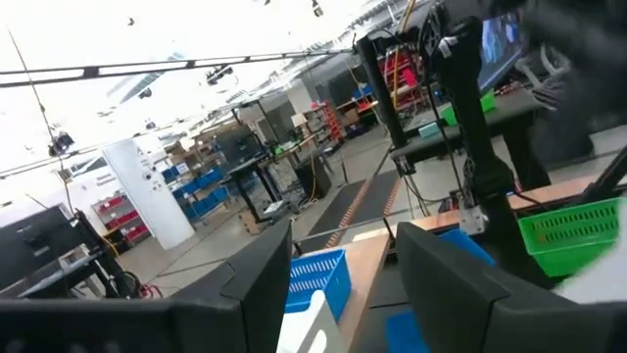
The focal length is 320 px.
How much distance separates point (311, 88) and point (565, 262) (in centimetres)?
458.4

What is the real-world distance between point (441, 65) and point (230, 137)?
4.006 metres

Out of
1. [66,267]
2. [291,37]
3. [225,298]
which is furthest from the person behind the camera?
[291,37]

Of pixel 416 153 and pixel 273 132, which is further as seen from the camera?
pixel 273 132

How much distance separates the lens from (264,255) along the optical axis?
78 mm

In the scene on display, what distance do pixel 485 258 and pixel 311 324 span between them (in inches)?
15.36

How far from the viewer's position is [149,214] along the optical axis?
4551 mm

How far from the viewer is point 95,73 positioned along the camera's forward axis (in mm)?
2583

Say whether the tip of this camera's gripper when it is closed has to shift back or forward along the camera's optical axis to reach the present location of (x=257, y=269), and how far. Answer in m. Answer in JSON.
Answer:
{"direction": "back", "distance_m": 0.039}

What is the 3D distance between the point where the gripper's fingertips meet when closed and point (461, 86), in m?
0.508

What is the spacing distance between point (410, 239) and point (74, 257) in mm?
3704

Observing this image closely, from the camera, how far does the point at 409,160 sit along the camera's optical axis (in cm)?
109.5

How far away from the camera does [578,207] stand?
1.798 feet

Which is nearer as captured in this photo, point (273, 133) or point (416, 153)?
point (416, 153)

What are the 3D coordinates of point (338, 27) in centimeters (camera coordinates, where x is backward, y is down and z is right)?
(-445.0, -213.3, 31.1)

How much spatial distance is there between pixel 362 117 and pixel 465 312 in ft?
15.968

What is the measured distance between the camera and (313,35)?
4483mm

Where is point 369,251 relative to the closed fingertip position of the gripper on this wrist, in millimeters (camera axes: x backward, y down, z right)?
(-429, 103, 81)

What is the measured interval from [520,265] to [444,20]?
0.438m

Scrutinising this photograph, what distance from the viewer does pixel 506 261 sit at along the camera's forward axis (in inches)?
23.12

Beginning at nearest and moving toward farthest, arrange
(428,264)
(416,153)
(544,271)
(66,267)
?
(428,264) → (544,271) → (416,153) → (66,267)

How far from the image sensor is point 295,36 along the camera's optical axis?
14.708 feet

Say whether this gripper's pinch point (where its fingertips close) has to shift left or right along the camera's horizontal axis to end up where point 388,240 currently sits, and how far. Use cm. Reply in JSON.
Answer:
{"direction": "right", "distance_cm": 11.7}

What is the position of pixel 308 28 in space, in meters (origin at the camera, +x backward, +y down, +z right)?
(-4.432, -2.110, -0.116)

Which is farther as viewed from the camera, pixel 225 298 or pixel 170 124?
pixel 170 124

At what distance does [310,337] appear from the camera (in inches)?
11.45

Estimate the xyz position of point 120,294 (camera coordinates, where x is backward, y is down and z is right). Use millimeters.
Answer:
(-3086, 1129, -1928)
